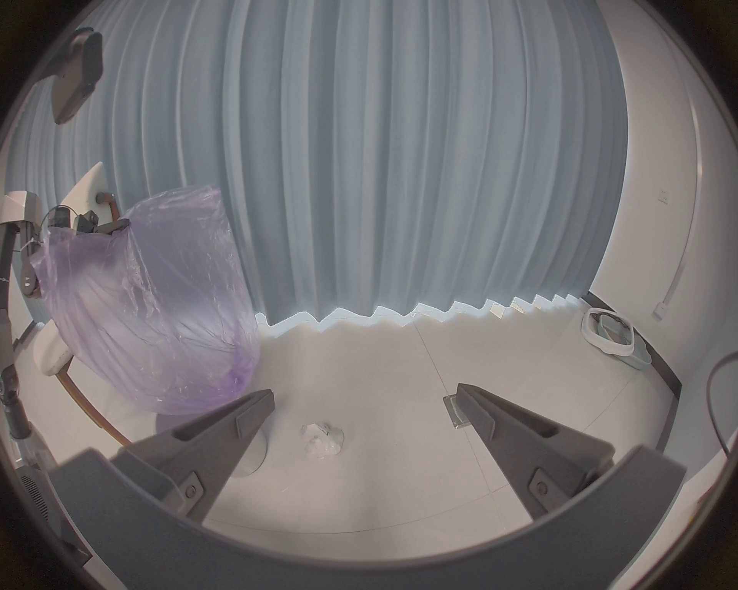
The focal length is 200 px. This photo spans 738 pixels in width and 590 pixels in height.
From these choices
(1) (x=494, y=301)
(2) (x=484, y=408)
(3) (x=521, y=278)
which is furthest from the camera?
(1) (x=494, y=301)

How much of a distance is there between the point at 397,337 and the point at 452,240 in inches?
18.35

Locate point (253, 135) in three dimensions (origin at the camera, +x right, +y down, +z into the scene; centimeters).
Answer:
(-35.7, -50.7, 46.6)

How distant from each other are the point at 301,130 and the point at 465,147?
21.75 inches

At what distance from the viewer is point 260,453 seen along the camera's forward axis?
413mm

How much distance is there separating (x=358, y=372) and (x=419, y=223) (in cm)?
57.9

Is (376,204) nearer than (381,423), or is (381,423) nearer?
(381,423)

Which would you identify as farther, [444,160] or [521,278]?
[521,278]

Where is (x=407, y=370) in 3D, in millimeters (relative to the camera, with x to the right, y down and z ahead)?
(147, 270, 698)

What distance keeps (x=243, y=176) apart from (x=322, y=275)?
448 mm

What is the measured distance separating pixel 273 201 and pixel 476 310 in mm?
1065

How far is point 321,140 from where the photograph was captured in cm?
52.6

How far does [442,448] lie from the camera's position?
0.456 meters

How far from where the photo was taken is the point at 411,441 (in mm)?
483

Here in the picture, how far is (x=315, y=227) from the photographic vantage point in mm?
652

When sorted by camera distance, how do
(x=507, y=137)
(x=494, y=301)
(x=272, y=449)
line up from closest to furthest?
1. (x=272, y=449)
2. (x=507, y=137)
3. (x=494, y=301)

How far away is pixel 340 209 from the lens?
2.268ft

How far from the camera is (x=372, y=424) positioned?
0.530 m

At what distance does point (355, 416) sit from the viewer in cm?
55.2

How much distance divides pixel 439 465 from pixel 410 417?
6.47 inches

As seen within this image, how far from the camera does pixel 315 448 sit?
43.7 centimetres

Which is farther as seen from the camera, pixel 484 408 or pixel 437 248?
pixel 437 248

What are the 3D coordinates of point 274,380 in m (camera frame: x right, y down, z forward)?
(-0.335, 0.302, 0.645)
